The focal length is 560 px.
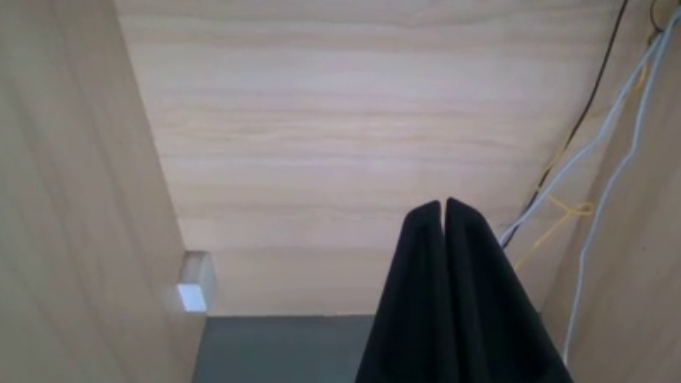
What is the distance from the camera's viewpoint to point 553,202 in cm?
97.5

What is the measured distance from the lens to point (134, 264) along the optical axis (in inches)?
33.08

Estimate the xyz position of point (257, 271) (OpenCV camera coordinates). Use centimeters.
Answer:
(-15.6, 15.7, 111.6)

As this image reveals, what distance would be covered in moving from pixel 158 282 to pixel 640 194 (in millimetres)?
753

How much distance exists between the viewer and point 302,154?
933mm

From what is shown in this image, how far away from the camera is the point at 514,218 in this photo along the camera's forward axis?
102.2 cm

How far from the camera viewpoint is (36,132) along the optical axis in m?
0.604

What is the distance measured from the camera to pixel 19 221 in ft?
1.880

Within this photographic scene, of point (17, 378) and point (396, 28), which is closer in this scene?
point (17, 378)

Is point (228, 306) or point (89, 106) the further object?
point (228, 306)

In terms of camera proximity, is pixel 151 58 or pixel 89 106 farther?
pixel 151 58

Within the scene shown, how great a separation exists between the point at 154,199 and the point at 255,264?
257 mm

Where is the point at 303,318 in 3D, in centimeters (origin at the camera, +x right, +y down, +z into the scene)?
(-7.3, 27.0, 119.1)

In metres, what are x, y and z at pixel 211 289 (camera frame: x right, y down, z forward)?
(-0.237, 0.187, 1.085)

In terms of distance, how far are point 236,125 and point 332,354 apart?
0.507 m

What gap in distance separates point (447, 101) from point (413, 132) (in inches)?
2.92

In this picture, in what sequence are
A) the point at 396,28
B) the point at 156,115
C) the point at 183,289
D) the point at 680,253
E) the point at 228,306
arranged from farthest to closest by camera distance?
the point at 228,306 → the point at 183,289 → the point at 156,115 → the point at 396,28 → the point at 680,253

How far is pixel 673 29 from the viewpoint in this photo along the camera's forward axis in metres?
0.731

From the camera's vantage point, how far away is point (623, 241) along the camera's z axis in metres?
0.824

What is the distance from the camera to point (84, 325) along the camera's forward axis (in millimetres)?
694

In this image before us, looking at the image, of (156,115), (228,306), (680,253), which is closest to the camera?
(680,253)

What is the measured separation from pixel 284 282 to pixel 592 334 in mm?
588

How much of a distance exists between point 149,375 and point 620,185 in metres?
0.784
